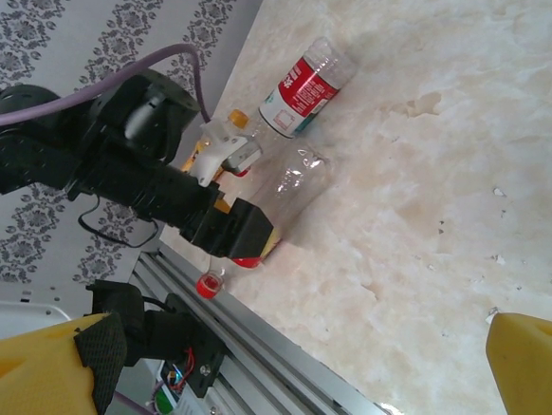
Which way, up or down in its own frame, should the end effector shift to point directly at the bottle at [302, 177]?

Down

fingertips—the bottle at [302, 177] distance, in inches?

Roughly 15.5 in

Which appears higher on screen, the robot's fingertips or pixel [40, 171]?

Pixel [40, 171]

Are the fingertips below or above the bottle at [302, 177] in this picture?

Below

